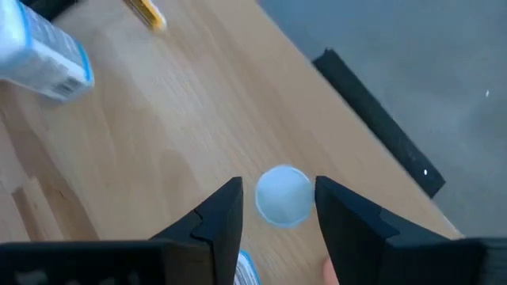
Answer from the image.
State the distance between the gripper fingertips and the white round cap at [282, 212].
0.4 inches

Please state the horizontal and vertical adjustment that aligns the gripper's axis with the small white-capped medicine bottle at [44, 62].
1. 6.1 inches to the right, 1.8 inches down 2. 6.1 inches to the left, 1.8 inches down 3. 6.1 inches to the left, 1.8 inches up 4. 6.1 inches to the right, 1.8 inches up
3

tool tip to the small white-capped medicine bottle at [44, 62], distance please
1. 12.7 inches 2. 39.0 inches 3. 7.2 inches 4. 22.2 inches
3

